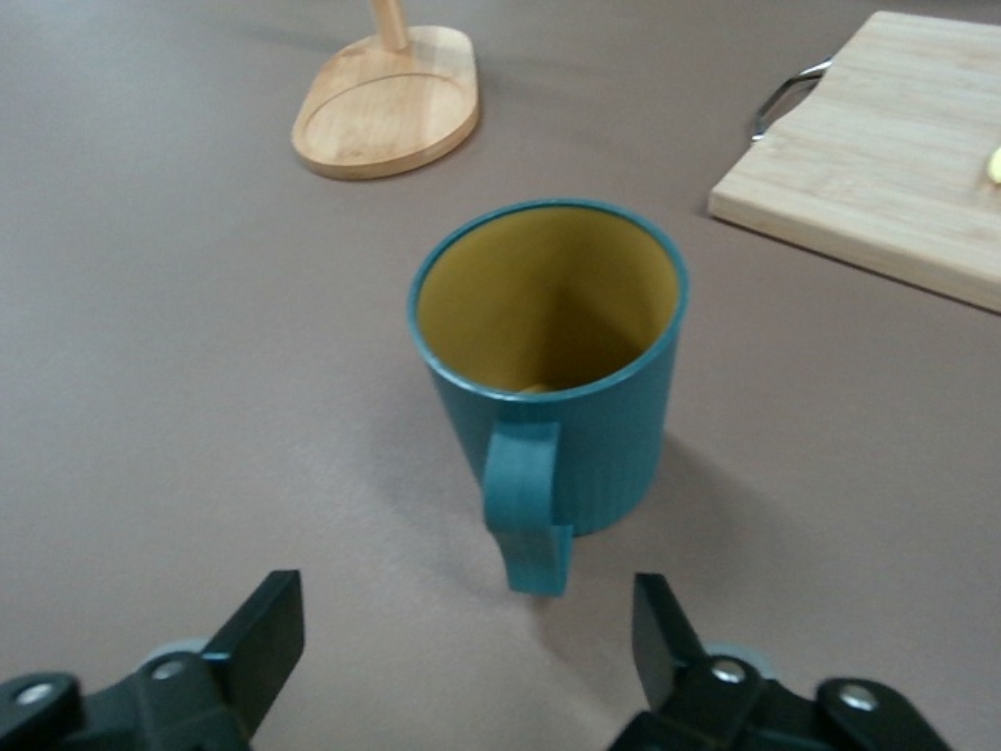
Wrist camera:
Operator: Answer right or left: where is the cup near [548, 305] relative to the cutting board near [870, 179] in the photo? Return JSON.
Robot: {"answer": "left"}
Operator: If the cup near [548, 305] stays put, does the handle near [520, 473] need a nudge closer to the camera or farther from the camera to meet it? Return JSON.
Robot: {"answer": "farther"}
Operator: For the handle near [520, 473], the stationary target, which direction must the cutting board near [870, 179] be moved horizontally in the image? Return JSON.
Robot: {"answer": "left"}
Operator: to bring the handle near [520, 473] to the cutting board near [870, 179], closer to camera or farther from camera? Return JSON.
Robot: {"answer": "farther"}
